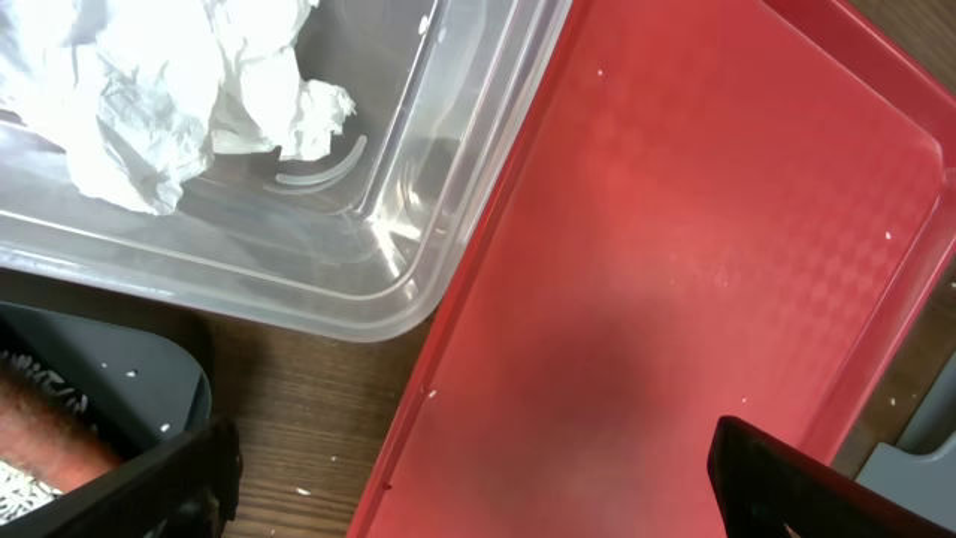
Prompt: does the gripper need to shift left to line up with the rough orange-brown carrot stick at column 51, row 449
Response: Yes.

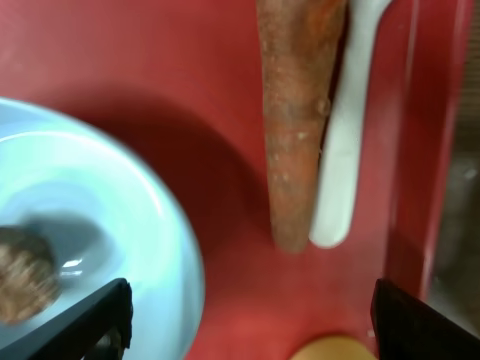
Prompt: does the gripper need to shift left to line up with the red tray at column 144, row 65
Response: Yes.

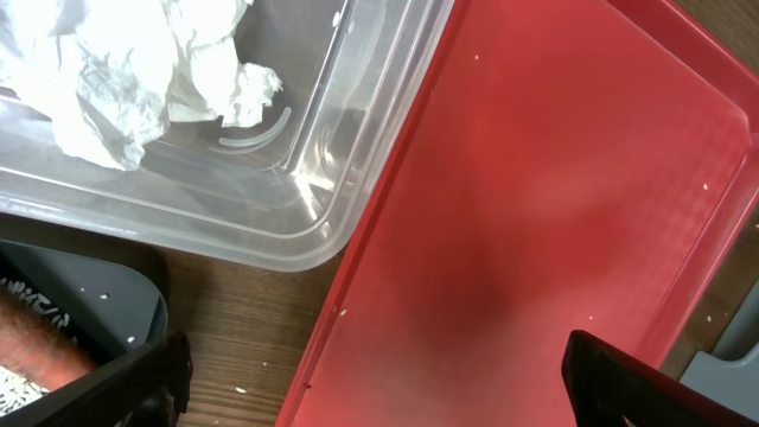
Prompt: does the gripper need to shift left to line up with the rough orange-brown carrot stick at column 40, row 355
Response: Yes.

